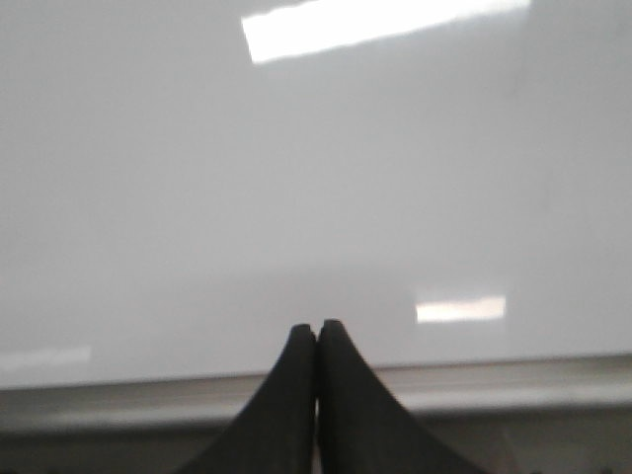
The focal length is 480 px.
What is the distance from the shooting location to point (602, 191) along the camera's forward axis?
0.21m

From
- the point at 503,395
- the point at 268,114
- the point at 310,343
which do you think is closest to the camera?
the point at 310,343

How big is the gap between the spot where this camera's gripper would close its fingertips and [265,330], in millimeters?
106

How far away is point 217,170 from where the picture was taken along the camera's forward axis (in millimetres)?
229

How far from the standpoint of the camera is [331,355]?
0.311 feet

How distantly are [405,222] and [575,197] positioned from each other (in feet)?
0.24

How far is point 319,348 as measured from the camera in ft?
0.32

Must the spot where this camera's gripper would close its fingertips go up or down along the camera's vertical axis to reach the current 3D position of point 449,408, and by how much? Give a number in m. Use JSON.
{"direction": "down", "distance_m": 0.044}

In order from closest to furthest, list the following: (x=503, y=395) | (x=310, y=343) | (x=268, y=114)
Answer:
(x=310, y=343) → (x=503, y=395) → (x=268, y=114)

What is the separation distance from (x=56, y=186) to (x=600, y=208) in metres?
0.25

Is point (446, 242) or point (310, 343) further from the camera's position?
point (446, 242)

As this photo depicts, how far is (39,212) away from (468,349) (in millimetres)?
210

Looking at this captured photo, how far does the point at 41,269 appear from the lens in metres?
0.23

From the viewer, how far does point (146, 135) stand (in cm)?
23.5

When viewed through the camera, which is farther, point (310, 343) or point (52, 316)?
point (52, 316)

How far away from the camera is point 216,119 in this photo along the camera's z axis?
0.23m

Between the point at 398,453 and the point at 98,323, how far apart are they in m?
0.20

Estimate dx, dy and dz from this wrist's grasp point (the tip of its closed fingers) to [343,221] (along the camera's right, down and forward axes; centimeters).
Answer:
(1.0, -3.4, 10.3)

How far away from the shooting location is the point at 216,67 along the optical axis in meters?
0.23

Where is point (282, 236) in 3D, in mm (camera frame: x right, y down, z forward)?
(-17, 4, 223)

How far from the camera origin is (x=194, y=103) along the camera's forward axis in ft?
0.77

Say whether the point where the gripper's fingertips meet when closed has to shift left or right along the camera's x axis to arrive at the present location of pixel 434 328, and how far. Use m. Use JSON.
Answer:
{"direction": "right", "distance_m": 0.049}

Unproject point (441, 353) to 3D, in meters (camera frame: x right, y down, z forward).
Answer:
(0.053, 0.055, 0.210)

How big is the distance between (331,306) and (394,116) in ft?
0.30

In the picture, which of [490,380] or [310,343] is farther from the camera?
[490,380]

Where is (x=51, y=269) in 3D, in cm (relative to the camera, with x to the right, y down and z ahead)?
(-12.8, 2.0, 23.2)

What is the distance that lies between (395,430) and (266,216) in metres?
0.16
